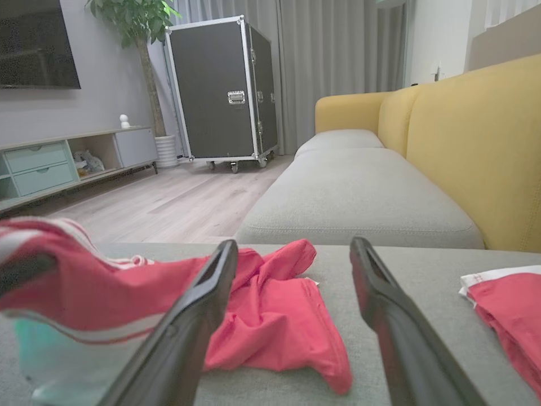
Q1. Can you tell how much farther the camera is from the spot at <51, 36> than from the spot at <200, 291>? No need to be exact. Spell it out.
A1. two hundred twenty-six centimetres

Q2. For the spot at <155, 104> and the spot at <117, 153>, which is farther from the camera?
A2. the spot at <155, 104>

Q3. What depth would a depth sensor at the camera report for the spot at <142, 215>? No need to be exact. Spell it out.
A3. one hundred eighty-seven centimetres

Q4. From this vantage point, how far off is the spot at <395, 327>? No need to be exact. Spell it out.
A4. six centimetres

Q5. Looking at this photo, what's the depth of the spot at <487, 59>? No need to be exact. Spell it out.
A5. one hundred twenty-seven centimetres

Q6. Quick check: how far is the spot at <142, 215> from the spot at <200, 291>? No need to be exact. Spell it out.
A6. one hundred ninety-seven centimetres

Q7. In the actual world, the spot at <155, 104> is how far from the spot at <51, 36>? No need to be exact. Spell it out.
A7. one hundred ten centimetres

